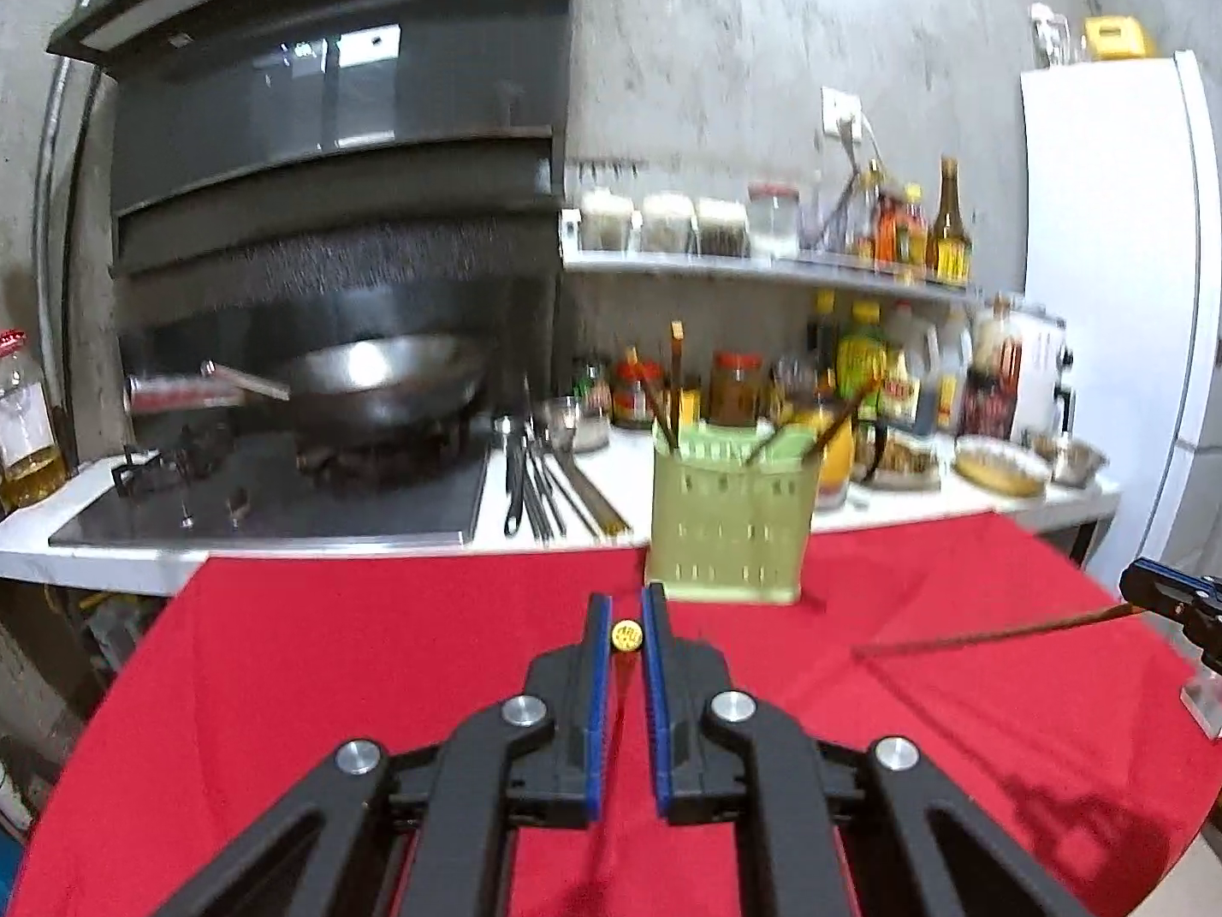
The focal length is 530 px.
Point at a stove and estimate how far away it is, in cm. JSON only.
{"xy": [364, 507], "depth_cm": 57.4}
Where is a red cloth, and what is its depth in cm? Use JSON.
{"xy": [323, 675], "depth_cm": 33.0}
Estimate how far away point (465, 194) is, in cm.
72.5
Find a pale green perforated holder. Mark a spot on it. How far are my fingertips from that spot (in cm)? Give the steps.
Where the fingertips would meet: at (618, 618), depth ~ 13.1 cm
Pale green perforated holder: at (733, 526), depth ~ 42.3 cm
Ahead = object depth - fingertip depth = 42.3 - 13.1 = 29.2 cm
Right of the fingertips ~ 9.3 cm
Down from the fingertips ~ 0.2 cm
Total distance = sqrt(ahead**2 + right**2 + down**2) = sqrt(29.2**2 + 9.3**2 + 0.2**2) = 30.6 cm
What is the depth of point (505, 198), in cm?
73.5
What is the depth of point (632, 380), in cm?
85.4
